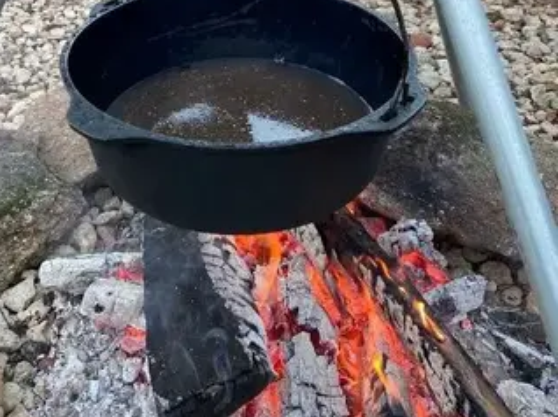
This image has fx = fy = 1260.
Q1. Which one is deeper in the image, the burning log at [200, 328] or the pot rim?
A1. burning log

